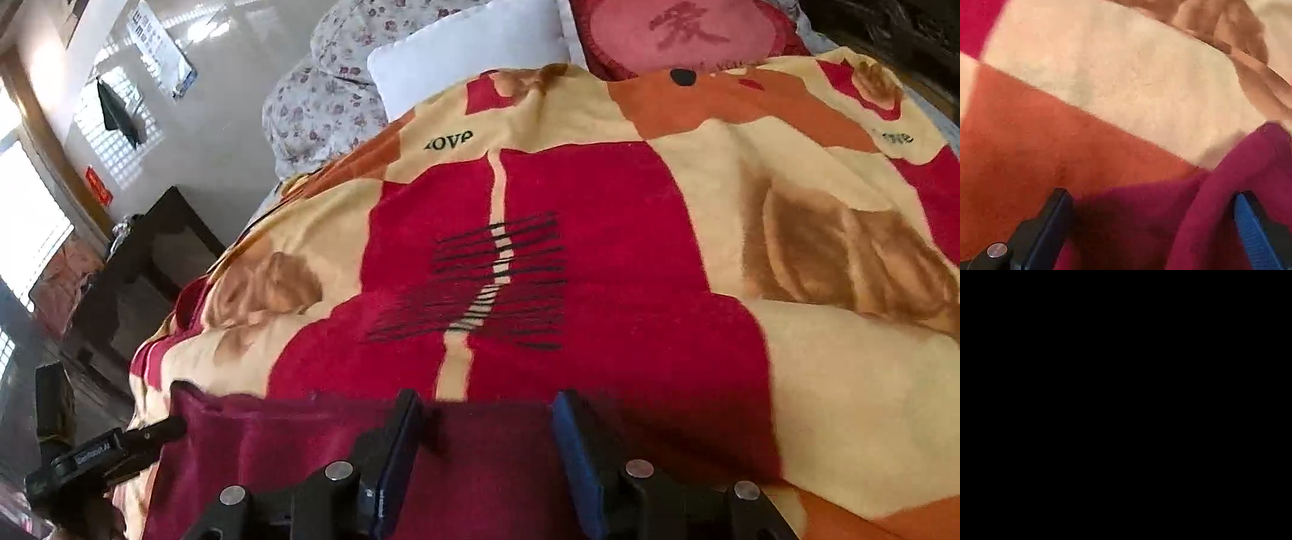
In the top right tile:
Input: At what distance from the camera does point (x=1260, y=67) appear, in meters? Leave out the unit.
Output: 0.194
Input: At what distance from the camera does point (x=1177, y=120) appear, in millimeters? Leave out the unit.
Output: 144
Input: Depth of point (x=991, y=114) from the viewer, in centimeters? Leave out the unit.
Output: 13.3
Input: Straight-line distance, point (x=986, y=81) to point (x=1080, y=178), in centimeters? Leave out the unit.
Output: 6.9
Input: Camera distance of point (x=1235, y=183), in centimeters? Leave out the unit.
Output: 11.8
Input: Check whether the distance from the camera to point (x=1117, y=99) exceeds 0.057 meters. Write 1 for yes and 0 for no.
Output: 1
